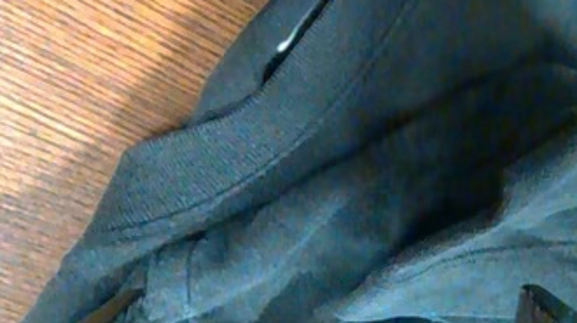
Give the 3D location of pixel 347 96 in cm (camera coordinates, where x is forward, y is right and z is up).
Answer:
(15.2, 1.6, 1.8)

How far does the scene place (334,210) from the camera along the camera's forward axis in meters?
0.158

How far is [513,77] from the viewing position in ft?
0.517

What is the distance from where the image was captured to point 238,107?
148 mm

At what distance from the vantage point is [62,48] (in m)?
0.146

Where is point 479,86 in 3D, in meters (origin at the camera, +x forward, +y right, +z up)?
(0.158, 0.055, 0.022)

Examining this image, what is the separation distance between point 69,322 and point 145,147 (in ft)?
0.165

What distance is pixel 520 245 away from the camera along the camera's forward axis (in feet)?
0.568

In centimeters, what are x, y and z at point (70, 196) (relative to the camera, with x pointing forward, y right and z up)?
(15.8, -5.8, -0.9)

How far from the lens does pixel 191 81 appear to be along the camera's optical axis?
0.502ft

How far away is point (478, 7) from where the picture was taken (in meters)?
0.151

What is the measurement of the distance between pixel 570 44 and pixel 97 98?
0.438 ft

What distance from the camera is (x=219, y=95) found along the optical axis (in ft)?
0.483

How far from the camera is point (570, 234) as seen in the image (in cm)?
17.7

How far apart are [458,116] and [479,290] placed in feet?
0.183

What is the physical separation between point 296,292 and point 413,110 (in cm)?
6.1

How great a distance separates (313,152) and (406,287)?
0.048 meters

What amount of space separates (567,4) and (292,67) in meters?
0.081
